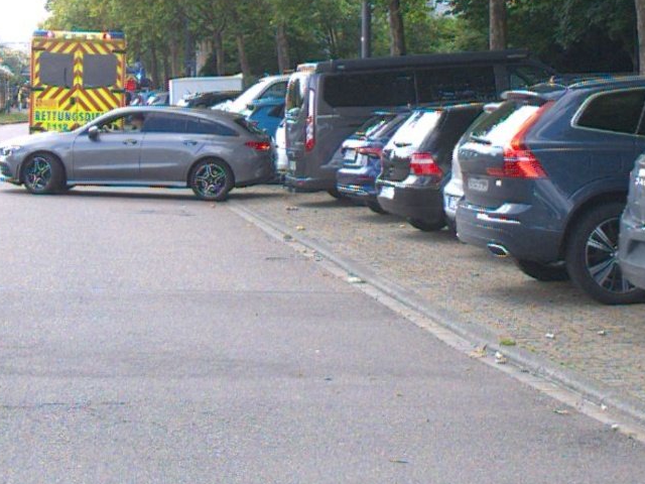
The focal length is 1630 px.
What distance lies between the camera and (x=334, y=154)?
2368 cm

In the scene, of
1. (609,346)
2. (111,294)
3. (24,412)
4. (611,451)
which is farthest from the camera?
(111,294)

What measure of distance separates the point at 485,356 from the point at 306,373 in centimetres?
132

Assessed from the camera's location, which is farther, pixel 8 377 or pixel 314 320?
pixel 314 320

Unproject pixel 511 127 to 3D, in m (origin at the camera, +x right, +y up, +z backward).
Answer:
(1.44, 0.84, -12.49)

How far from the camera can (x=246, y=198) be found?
26.1 meters

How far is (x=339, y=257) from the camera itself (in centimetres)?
1633

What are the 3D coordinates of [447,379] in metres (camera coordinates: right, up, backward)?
(0.71, -0.75, -9.47)

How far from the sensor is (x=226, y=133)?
1025 inches

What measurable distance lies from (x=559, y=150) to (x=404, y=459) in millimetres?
5537

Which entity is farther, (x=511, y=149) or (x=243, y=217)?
(x=243, y=217)

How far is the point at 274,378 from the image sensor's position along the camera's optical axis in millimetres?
9335

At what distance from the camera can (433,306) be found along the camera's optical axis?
1258cm

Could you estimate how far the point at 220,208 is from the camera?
24.0 m

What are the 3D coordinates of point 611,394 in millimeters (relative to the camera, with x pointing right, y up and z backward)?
(1539, -771, -8901)

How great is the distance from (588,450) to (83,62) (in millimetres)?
30029

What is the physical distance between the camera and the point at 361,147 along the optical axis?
2102 cm

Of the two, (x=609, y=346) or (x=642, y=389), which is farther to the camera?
(x=609, y=346)

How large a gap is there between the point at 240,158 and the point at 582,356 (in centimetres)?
1623

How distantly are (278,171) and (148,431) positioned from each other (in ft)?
61.3

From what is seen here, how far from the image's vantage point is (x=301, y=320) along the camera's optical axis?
1203 centimetres

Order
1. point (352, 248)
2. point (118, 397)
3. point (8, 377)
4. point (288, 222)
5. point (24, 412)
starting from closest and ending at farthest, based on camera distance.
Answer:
point (24, 412)
point (118, 397)
point (8, 377)
point (352, 248)
point (288, 222)

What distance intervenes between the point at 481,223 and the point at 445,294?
69 centimetres
